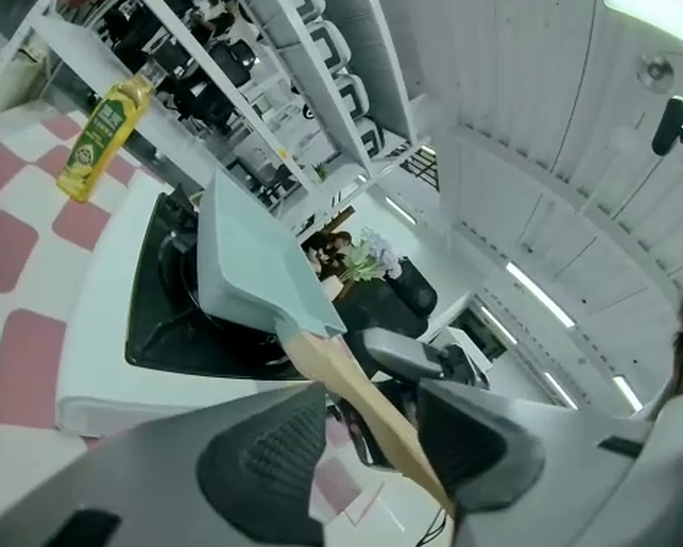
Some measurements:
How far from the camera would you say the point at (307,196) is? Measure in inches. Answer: 72.2 inches
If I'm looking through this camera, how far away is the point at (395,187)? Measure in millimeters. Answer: 4952 millimeters
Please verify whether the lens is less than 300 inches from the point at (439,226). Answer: yes
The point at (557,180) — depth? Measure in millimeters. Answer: 1361 millimeters
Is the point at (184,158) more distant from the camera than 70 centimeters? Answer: yes
